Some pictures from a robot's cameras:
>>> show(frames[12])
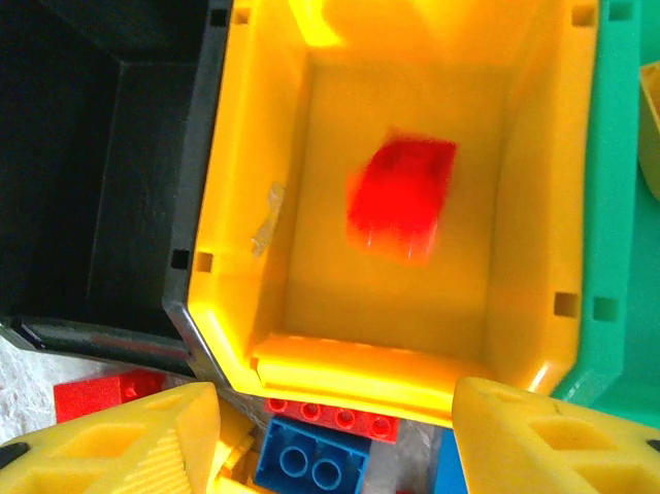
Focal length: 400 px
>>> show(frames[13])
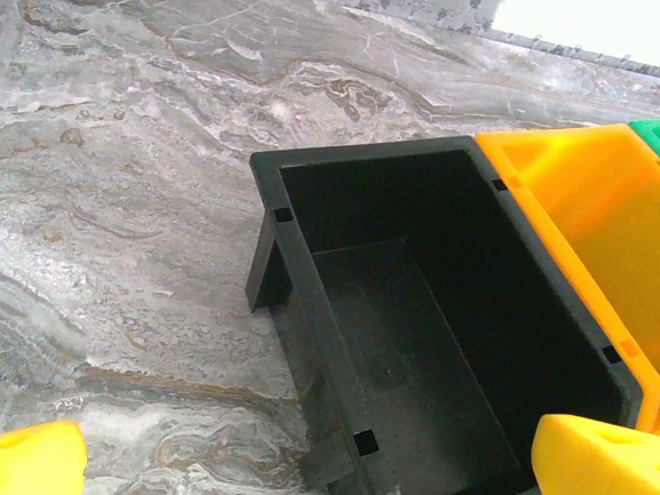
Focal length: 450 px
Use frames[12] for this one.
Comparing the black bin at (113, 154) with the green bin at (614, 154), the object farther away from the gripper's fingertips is the black bin.
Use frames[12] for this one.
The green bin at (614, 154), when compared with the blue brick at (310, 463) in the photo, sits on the right.
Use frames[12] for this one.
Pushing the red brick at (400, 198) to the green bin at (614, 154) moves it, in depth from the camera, closer
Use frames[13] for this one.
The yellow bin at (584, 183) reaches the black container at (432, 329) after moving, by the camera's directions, 10 centimeters left, 9 centimeters down and 2 centimeters back.
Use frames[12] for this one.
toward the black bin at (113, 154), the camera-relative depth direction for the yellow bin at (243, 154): farther
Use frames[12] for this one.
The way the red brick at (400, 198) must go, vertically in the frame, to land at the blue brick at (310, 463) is down.
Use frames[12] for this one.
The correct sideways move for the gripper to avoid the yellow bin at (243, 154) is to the right.
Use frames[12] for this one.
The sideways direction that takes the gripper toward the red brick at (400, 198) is right.
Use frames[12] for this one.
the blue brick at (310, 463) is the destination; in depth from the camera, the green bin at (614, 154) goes farther
